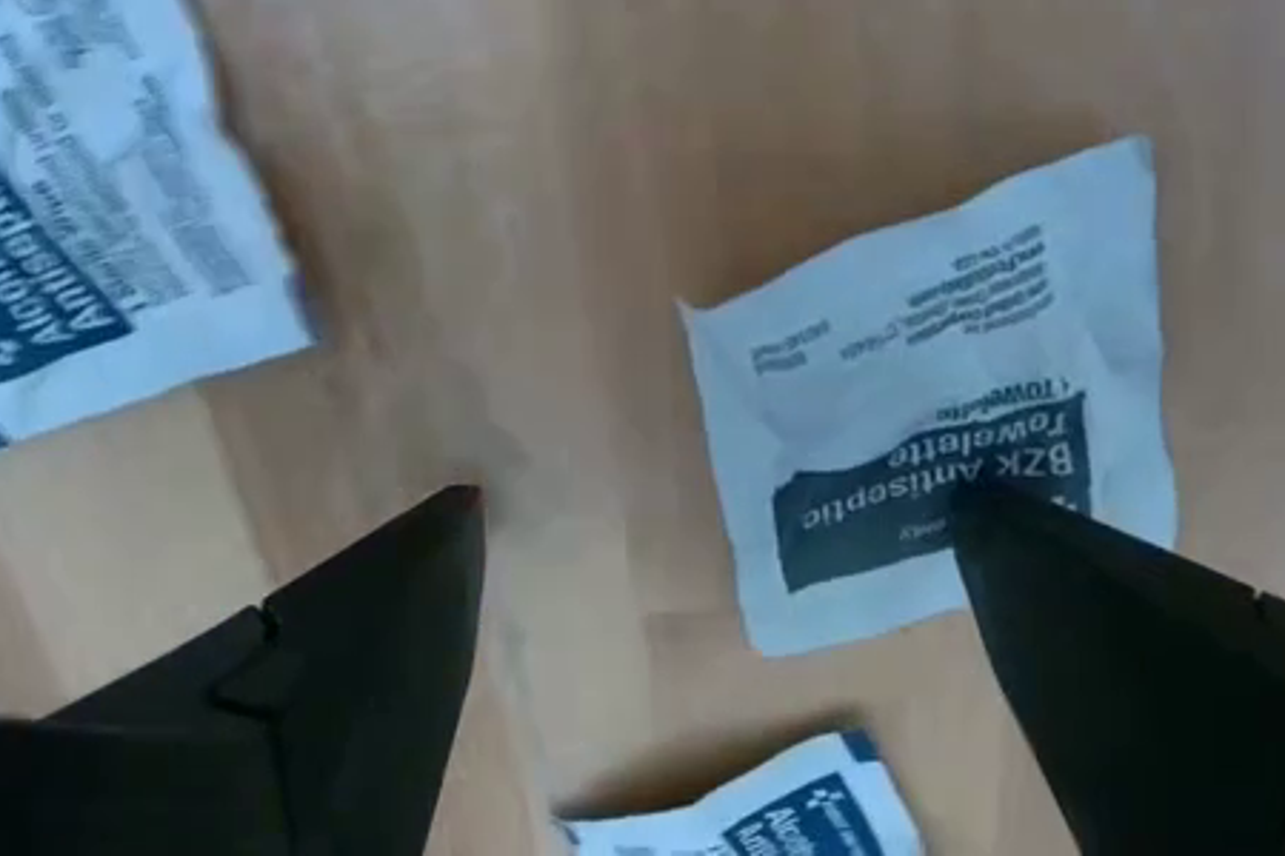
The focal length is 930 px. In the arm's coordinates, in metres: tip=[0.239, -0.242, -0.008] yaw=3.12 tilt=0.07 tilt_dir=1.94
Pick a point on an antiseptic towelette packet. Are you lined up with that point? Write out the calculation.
Antiseptic towelette packet: at (935, 423)
Spot straight below the gripper: (718, 512)
Offset right in the picture ≈ 0.021 m
Offset up in the picture ≈ 0.015 m
Picture right, in the arm's axes = (cos(yaw), sin(yaw)) = (cos(3.12), sin(3.12)) = (-1.000, 0.022)
Picture up, in the arm's axes = (-sin(yaw), cos(yaw)) = (-0.022, -1.000)
Move = offset right × picture right + offset up × picture up = 0.021 × (-1.000, 0.022) + 0.015 × (-0.022, -1.000) = (-0.021, -0.015) m
Target = tip + move = (0.239, -0.242) + (-0.021, -0.015) = (0.218, -0.257) m
Distance to move = √((-0.021)² + (-0.015)²) = 0.026 m
Lined up (within 0.02 m)? 0.026 ≥ 0.02, so no
